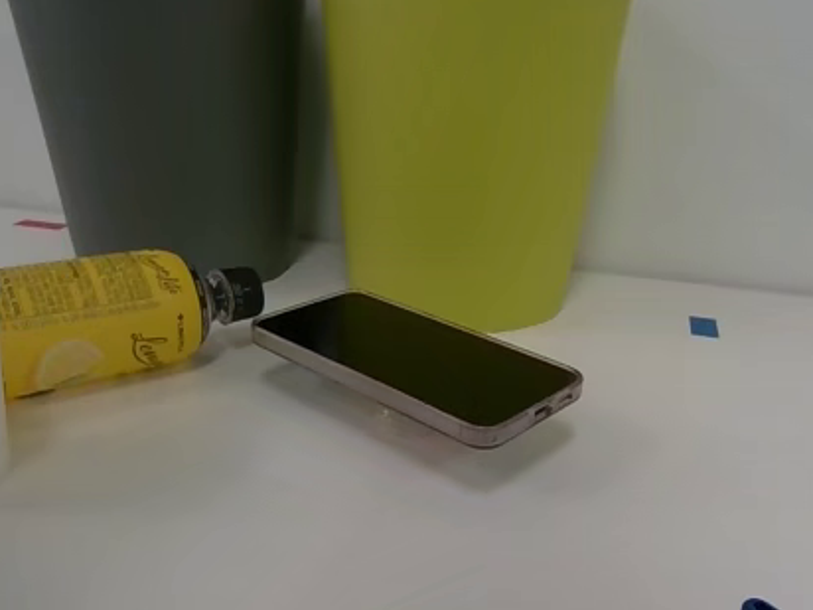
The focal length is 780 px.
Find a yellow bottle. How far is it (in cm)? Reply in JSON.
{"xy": [99, 322], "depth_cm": 38.8}
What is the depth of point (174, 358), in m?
0.424
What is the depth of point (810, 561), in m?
0.314
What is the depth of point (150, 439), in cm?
36.9
